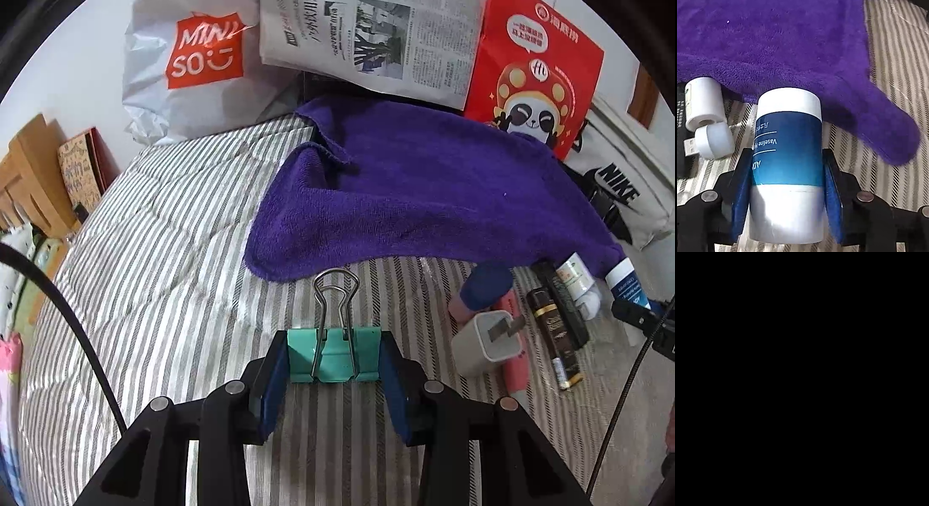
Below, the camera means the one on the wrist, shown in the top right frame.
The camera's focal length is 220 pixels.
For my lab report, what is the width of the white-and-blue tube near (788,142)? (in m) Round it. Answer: 0.03 m
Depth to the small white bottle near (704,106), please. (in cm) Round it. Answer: 14 cm
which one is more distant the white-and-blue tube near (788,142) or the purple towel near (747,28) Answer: the purple towel
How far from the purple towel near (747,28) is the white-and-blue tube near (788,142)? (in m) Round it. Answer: 0.15 m
